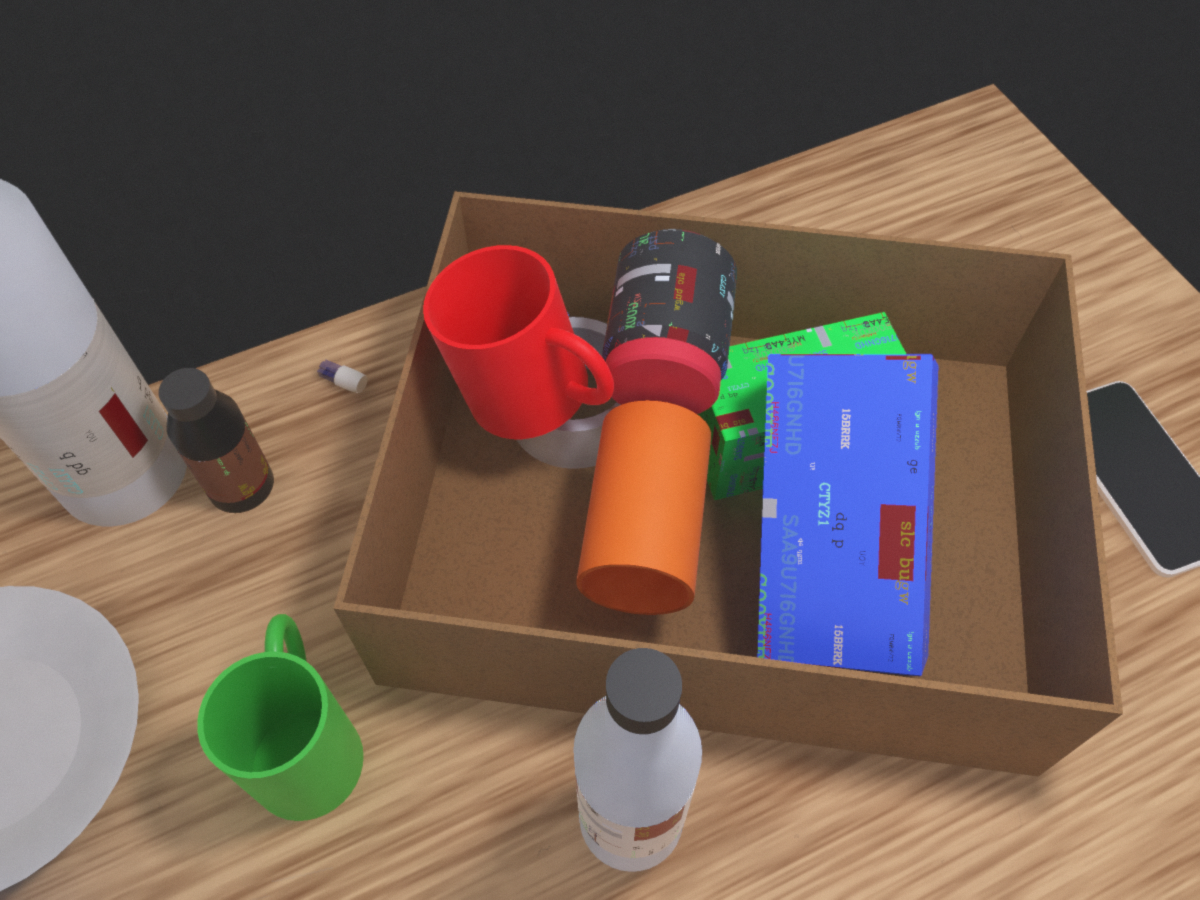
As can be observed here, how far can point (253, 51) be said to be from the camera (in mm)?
2231

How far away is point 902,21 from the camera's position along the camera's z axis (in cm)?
227.3

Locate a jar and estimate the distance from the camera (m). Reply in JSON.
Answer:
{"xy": [671, 319], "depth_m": 0.615}

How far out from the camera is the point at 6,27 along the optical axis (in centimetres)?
227.3

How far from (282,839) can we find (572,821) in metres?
0.17

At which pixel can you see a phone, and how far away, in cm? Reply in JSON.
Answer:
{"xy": [1145, 479], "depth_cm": 72.3}

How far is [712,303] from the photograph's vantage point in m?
0.63

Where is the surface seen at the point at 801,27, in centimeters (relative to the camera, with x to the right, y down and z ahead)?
(42.7, -89.4, 226.4)

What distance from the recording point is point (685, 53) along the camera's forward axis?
7.292 feet

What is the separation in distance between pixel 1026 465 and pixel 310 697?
1.564ft

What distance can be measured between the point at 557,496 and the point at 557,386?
10.6 centimetres

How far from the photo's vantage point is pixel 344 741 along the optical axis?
23.18 inches

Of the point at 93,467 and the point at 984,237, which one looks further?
the point at 984,237

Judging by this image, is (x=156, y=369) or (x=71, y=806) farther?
(x=156, y=369)

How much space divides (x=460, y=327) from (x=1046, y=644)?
1.314 ft

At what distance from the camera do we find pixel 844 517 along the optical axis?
23.39 inches

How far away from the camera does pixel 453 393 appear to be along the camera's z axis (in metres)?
0.76

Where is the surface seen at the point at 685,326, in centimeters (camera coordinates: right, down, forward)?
(4.9, -7.1, 61.4)
